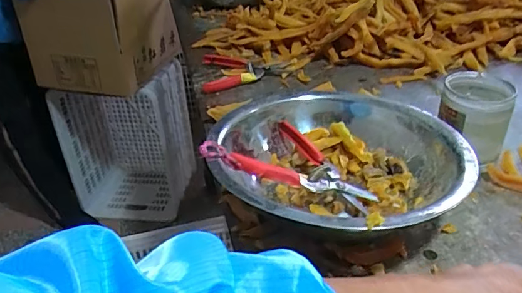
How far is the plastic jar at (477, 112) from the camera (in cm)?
56.3
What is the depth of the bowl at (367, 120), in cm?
48.7
